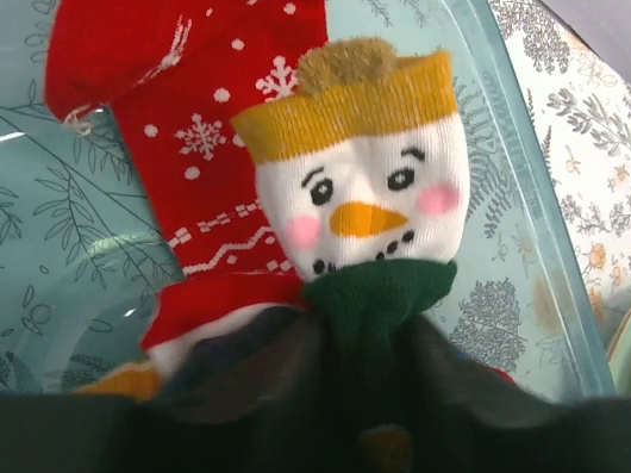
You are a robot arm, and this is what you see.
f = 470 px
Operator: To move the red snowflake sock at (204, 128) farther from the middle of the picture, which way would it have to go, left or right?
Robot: Left
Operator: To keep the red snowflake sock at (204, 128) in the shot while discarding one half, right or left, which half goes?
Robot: Right
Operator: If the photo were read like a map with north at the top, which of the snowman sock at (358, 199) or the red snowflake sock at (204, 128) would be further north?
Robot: The red snowflake sock
